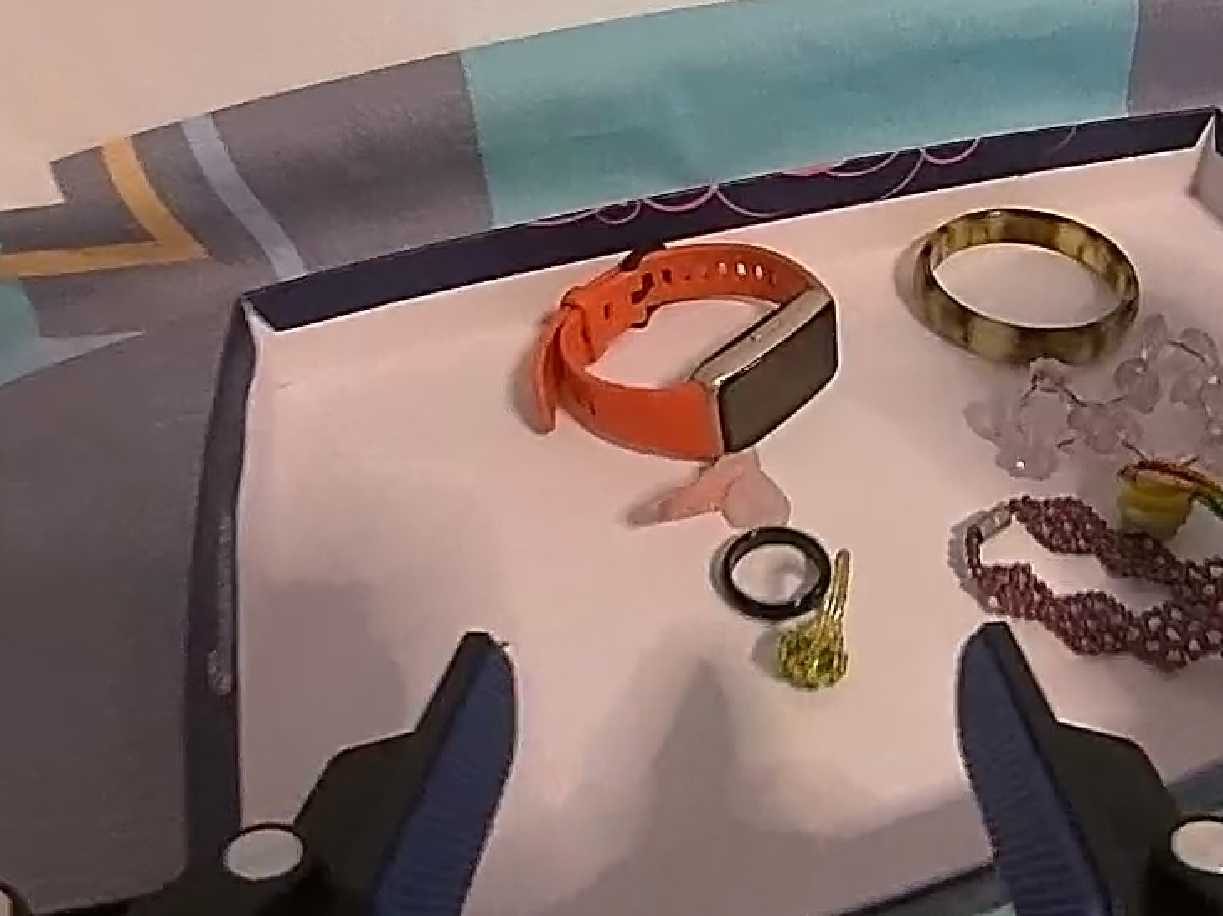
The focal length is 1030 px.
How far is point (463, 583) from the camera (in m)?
0.21
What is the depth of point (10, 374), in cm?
27.7
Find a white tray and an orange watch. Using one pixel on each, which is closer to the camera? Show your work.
White tray: pixel (684, 809), depth ≈ 16.8 cm
Orange watch: pixel (748, 385), depth ≈ 22.2 cm
Compare the depths: 16.8 < 22.2
Answer: white tray
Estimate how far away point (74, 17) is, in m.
0.26
